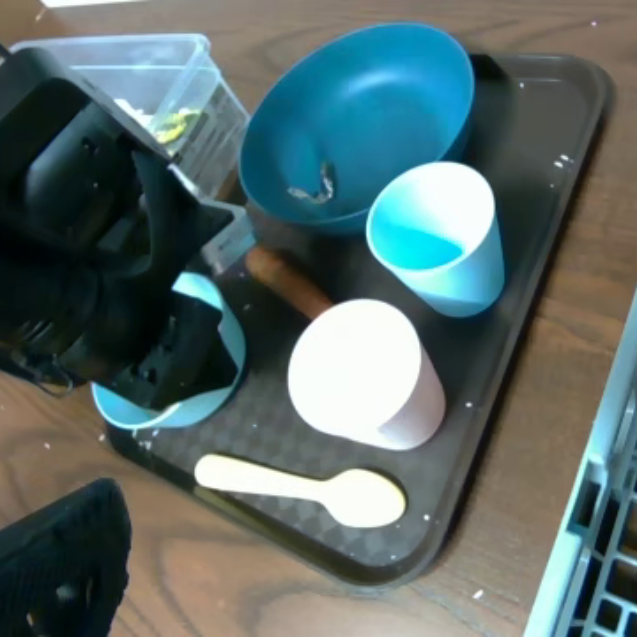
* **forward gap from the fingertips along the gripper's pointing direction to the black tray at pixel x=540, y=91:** 41.2 cm.
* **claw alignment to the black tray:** 10.8 cm right; 4.5 cm up.
